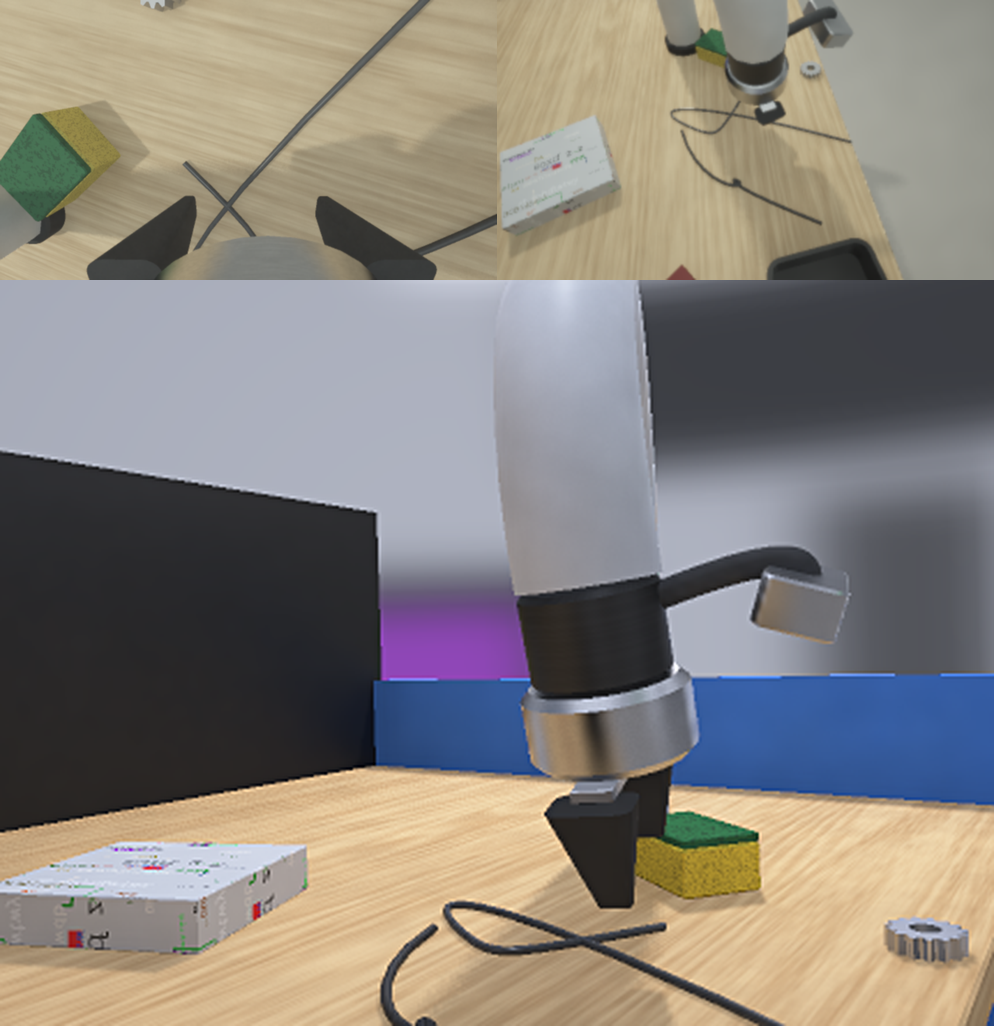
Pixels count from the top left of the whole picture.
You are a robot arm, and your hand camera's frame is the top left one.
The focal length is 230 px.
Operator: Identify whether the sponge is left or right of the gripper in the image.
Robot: Left
